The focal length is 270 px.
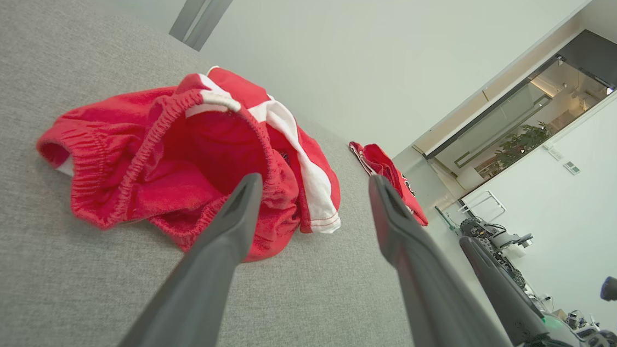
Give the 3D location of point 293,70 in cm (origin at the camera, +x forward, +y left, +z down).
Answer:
(78.4, 4.3, -30.6)

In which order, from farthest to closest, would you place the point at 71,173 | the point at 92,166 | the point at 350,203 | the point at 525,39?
the point at 525,39 > the point at 350,203 > the point at 71,173 > the point at 92,166

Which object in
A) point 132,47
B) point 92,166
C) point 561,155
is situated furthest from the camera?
point 561,155

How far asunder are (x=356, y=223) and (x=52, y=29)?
0.380 metres

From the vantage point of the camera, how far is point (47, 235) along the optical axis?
0.132m

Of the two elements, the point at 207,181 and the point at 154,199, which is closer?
the point at 154,199

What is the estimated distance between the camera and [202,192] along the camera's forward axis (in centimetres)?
17.8

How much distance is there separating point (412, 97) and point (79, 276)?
106.3 centimetres

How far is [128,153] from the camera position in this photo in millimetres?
151

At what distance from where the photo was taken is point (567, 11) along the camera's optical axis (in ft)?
2.919

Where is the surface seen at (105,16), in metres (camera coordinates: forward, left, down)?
(0.279, 0.223, -0.173)

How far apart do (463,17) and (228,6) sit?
70.3 cm

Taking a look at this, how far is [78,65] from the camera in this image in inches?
8.10

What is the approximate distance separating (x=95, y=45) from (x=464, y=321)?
32.5cm

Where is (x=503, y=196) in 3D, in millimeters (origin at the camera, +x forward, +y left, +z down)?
(3315, -2442, 288)

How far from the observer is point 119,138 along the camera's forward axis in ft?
0.490

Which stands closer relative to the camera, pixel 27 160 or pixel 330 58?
pixel 27 160

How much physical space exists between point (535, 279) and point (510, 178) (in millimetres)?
1216

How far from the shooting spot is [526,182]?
10.493 ft

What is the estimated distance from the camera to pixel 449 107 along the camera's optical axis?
1095 mm

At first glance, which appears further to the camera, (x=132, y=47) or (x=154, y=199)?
(x=132, y=47)

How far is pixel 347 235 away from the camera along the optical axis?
13.28 inches

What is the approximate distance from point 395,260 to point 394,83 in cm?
95.4
